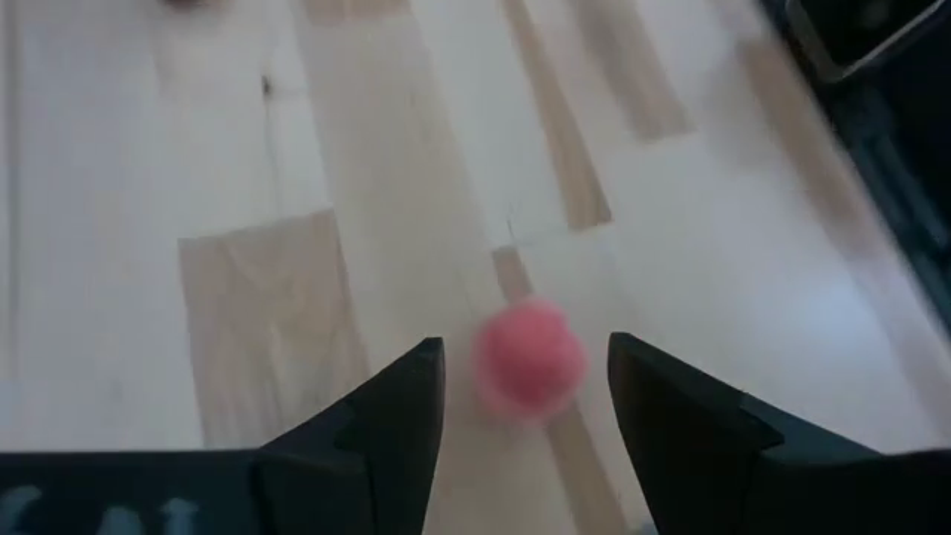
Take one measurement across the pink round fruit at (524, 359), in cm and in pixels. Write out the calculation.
Real span ~ 3.3 cm
Edge pixels: (497, 314), (557, 413)
Apparent span = sqrt((557 - 497)**2 + (413 - 314)**2) = 116 px
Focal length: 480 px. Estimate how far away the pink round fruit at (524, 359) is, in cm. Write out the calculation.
Depth = focal length * real span / apparent span = 480 * 3.3 / 116 = 13.7 cm
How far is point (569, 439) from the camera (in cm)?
13.7
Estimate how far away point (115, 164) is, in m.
0.148
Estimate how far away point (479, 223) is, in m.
0.155
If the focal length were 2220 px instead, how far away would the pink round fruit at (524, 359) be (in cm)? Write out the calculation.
Depth = focal length * real span / apparent span = 2220 * 3.3 / 116 = 63.2 cm
